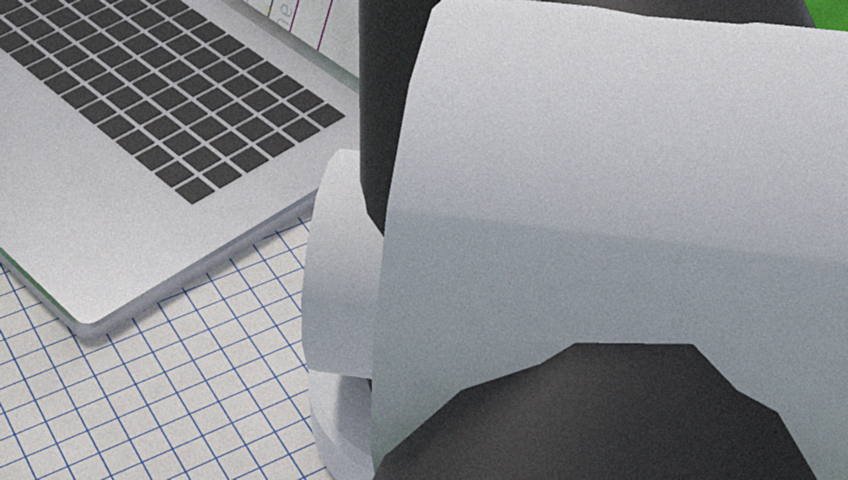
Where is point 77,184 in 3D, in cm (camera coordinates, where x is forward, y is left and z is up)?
(78.9, 19.2, 3.1)

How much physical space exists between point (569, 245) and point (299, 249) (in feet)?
1.812

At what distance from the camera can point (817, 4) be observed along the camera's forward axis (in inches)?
90.50

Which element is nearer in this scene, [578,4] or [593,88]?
[593,88]

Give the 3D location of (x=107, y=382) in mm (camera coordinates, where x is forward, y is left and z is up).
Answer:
(701, 156, -70)

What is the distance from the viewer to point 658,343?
223 millimetres

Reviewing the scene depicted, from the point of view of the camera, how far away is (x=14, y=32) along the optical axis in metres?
0.890

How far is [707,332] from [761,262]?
1.4 centimetres

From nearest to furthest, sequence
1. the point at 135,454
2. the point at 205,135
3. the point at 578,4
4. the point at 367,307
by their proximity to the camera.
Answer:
the point at 578,4
the point at 367,307
the point at 135,454
the point at 205,135

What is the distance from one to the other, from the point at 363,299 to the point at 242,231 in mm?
203

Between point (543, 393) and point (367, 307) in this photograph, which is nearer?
point (543, 393)

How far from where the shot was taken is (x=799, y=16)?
277 millimetres

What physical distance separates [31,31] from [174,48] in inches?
3.69

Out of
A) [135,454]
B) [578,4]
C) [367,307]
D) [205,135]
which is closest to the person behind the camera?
[578,4]

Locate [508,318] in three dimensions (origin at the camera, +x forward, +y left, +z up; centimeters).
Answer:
(22.6, -1.3, -1.2)

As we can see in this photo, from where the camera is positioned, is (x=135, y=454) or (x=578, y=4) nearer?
(x=578, y=4)

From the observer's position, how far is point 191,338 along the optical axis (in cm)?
72.2

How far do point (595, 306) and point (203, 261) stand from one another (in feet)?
1.780

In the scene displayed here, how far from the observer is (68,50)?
87.7 centimetres

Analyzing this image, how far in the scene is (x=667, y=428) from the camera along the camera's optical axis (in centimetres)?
21.6

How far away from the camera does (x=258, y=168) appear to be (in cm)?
79.8

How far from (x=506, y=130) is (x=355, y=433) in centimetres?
41.9

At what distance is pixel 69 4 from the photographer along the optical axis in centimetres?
91.4
